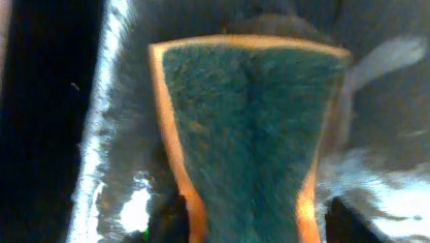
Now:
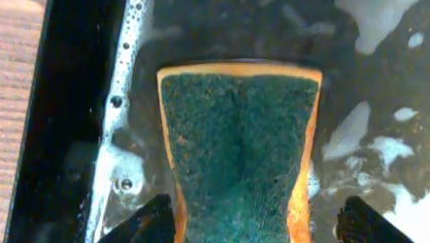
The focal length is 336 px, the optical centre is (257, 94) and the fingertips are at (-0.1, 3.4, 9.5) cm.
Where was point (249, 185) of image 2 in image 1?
[261, 174]
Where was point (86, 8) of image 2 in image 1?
out of view
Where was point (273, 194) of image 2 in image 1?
[285, 184]
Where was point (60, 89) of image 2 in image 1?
[35, 59]
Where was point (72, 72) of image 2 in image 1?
[50, 41]
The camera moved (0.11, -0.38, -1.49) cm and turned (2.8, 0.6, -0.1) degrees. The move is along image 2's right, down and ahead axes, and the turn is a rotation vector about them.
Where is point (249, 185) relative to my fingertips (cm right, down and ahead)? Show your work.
Match in image 1: (261, 174)
Lens distortion: small
With the camera's turn undone = (261, 174) rotated by (-2.8, -0.6, 0.1) degrees = (257, 192)
Shift in x = 257 - 249 = 8 px, too small to triangulate
Estimated depth ~ 10.2 cm
Right of the camera = (x - centre x) * depth / focal length = (249 - 257) * 10.2 / 336 = -0.2 cm
Down from the camera = (y - centre y) * depth / focal length = (185 - 94) * 10.2 / 336 = 2.8 cm
From the fingertips = (right, down, depth) - fingertips = (-0.2, 2.8, 10.2) - (-0.1, 3.4, 9.5) = (-0.1, -0.6, 0.7) cm
Would closing now pinch that exact spot? maybe
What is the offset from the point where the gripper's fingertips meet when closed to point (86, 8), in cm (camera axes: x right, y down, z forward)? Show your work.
Match in image 1: out of view, so can't triangulate
Estimated depth ~ 10.3 cm
Right of the camera = (x - centre x) * depth / focal length = (86 - 257) * 10.3 / 336 = -5.2 cm
Down from the camera = (y - centre y) * depth / focal length = (8 - 94) * 10.3 / 336 = -2.6 cm
From the fingertips = (right, down, depth) - fingertips = (-5.2, -2.6, 10.3) - (-0.1, 3.4, 9.5) = (-5.1, -6.0, 0.8) cm
Would closing now pinch that exact spot? no
